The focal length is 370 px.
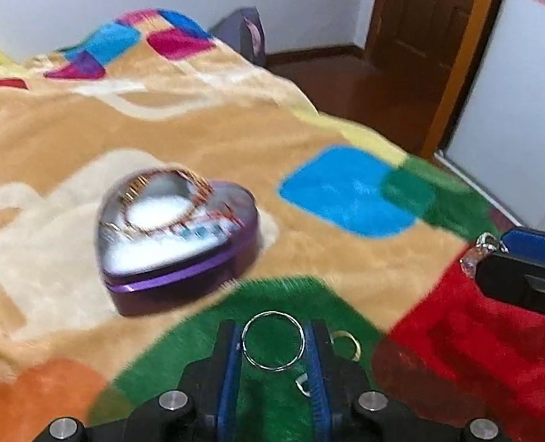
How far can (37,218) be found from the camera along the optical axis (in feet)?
0.777

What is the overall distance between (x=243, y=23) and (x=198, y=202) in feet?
4.405

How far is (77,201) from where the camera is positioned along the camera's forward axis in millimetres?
253

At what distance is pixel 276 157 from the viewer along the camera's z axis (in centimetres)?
29.8

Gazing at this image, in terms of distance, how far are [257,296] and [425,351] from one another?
0.098 meters

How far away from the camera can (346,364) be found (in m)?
0.096

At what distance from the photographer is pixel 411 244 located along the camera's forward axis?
0.756ft

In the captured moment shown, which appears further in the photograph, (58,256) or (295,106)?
(295,106)

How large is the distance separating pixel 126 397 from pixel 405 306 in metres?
0.157

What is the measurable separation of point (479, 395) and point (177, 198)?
0.220m

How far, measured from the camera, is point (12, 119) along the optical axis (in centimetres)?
28.2

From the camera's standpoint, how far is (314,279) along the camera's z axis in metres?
0.199

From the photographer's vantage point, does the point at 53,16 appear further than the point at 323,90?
No

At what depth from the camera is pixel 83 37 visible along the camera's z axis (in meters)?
1.159

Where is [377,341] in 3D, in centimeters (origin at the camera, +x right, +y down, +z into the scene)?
(5.6, 6.4, 18.2)

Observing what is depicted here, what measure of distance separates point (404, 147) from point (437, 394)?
1.418 meters

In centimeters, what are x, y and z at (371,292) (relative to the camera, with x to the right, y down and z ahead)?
(5.5, 4.0, 19.8)

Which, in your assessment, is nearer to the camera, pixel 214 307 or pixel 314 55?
pixel 214 307

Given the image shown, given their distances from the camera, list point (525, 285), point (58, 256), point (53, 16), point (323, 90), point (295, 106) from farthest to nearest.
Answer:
point (323, 90) → point (53, 16) → point (295, 106) → point (58, 256) → point (525, 285)

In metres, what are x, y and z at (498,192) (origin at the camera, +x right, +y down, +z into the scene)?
(0.769, -0.106, 1.076)

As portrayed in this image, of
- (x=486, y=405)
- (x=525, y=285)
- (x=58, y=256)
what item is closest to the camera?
(x=525, y=285)

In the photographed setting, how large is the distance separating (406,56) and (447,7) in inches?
15.78

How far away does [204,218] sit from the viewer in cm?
21.0
